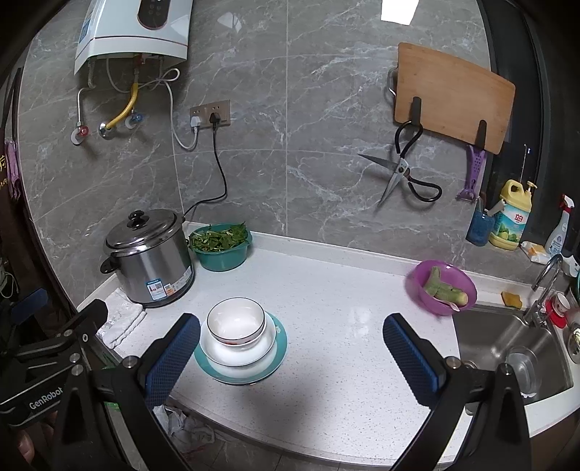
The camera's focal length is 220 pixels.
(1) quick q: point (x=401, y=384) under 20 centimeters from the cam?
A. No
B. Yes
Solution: A
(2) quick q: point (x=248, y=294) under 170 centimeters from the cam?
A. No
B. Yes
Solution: B
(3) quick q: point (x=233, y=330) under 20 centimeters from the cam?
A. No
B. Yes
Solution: A
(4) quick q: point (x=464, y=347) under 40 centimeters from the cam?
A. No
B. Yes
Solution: A
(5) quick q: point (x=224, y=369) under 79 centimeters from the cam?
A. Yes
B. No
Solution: A
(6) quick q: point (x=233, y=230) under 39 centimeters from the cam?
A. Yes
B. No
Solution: B
